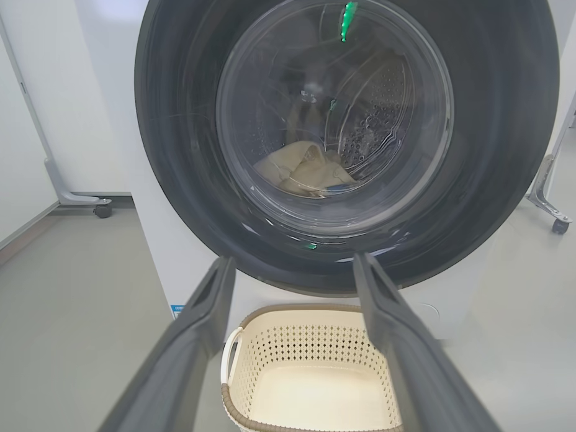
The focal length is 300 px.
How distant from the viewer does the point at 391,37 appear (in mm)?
398

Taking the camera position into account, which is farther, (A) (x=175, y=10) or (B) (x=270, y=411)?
(B) (x=270, y=411)

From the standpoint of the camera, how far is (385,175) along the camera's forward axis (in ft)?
1.604

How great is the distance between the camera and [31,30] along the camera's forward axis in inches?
33.53

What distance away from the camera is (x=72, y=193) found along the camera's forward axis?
1.113 metres

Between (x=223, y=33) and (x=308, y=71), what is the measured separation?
5.04 inches

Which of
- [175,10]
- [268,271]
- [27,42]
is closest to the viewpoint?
[175,10]

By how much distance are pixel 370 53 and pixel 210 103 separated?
23.2 centimetres

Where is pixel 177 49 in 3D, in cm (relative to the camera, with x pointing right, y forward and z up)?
(-13.5, 37.7, 20.4)

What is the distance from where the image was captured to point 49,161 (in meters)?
1.044

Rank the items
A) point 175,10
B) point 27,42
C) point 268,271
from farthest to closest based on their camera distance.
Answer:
1. point 27,42
2. point 268,271
3. point 175,10

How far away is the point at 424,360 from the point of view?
0.063m

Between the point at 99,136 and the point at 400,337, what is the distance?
1176 mm

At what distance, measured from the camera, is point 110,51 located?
396 millimetres

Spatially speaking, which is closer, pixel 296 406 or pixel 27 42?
pixel 296 406

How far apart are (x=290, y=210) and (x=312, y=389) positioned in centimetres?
34.4

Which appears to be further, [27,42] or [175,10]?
[27,42]

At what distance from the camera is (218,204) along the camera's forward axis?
1.536 feet

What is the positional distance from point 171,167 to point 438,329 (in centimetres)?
59.8

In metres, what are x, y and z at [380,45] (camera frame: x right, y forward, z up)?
(0.124, 0.410, 0.229)

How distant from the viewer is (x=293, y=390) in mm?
553

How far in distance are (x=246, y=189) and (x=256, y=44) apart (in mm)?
203

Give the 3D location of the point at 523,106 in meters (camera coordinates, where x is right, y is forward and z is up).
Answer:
(0.263, 0.333, 0.122)
